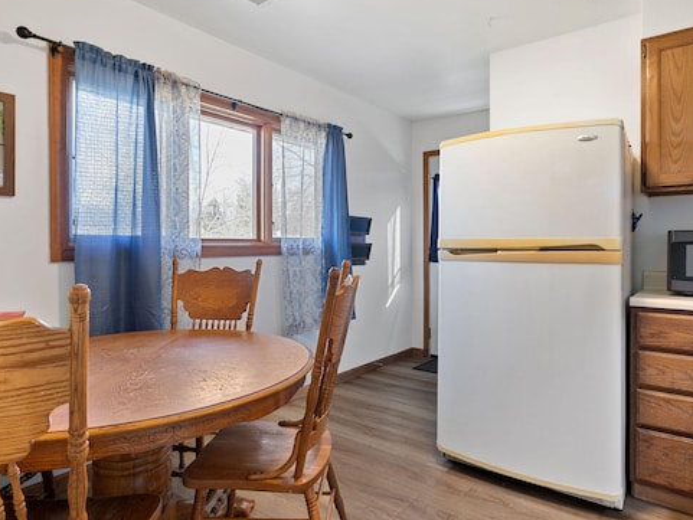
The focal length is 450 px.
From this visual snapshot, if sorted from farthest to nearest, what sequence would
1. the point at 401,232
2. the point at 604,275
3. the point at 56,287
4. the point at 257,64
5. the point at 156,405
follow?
the point at 401,232, the point at 257,64, the point at 56,287, the point at 604,275, the point at 156,405

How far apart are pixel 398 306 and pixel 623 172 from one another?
9.61ft

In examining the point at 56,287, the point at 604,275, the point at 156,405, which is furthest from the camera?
the point at 56,287

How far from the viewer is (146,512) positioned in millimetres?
1150

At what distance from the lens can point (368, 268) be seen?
13.7 ft

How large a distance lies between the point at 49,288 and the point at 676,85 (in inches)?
123

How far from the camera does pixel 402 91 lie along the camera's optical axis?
3856mm

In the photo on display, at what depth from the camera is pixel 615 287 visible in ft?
6.09

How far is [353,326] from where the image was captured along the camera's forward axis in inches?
158

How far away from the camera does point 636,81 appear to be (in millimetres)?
2509

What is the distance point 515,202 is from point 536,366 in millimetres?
764

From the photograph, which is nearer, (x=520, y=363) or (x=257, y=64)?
(x=520, y=363)

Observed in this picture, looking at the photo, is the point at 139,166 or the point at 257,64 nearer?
the point at 139,166

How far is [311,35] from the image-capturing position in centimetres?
286

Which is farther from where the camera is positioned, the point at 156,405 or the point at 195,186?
the point at 195,186

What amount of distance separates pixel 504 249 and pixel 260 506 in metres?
1.61

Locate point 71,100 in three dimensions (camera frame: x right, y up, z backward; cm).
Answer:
(-133, 78, -225)

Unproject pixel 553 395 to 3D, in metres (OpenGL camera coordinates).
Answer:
(0.93, -0.61, -1.98)

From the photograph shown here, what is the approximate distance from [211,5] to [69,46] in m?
0.75

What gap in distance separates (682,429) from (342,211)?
2558 millimetres

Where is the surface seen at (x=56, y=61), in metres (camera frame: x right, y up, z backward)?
(-1.36, 0.94, -2.19)

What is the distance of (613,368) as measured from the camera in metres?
1.87

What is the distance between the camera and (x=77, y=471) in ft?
2.81
